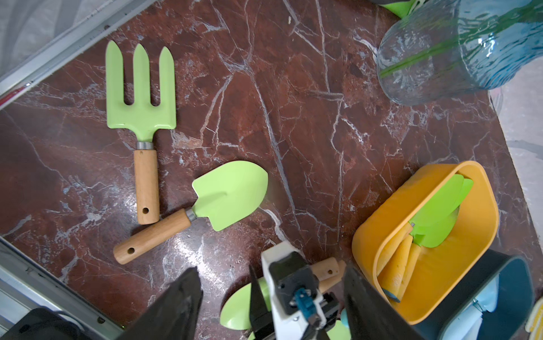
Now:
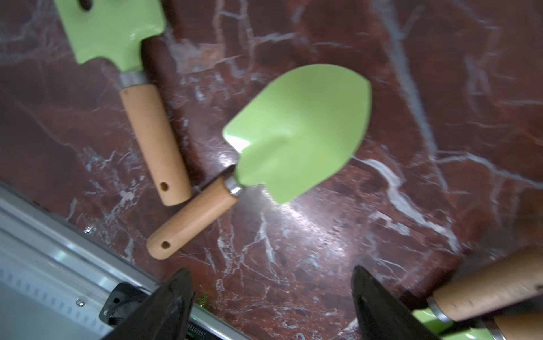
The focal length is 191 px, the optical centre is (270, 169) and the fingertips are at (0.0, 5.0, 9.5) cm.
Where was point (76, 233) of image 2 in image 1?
[12, 250]
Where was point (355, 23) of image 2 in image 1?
[264, 149]
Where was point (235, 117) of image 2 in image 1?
[201, 176]
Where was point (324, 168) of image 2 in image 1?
[244, 211]
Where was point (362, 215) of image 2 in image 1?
[261, 241]
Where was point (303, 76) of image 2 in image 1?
[240, 165]
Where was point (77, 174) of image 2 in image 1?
[49, 194]
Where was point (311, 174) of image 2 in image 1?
[237, 214]
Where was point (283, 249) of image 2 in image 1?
[212, 264]
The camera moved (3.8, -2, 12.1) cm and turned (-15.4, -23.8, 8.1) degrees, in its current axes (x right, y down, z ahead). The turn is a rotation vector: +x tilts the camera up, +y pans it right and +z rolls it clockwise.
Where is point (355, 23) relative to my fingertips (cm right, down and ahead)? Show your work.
Same point in image 1: (264, 149)
Lens distortion: small, but non-square pixels can throw off triangulation
Depth ~ 11.5 cm
Right of the camera ~ 5.1 cm
Down from the camera ~ -8.2 cm
Offset = (right, down, depth) - fingertips = (5.1, -8.2, 11.5) - (0.0, 5.0, 9.5) = (5.1, -13.2, 2.0) cm
Between the fingers? no
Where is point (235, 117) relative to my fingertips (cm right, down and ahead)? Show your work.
Same point in image 1: (201, 176)
Lens distortion: small
Without the rotation = (201, 176) rotated by (15.4, 23.8, -8.1) degrees = (281, 128)
Shift in x = 281 - 235 = 46 px
Pixels from centre = 281 - 270 = 11 px
Depth = (focal length * move right - pixels from centre * move ahead) / shift = (191 * 3.8 - 11 * 12.1) / 46 = (725.8 - 133.1) / 46 = 592.7 / 46 = 12.9 cm
Right of the camera ~ -2.4 cm
Down from the camera ~ -3.3 cm
Offset = (right, down, depth) - fingertips = (-2.4, -3.3, 12.9) - (0.0, 5.0, 9.5) = (-2.4, -8.3, 3.4) cm
Between the fingers? no
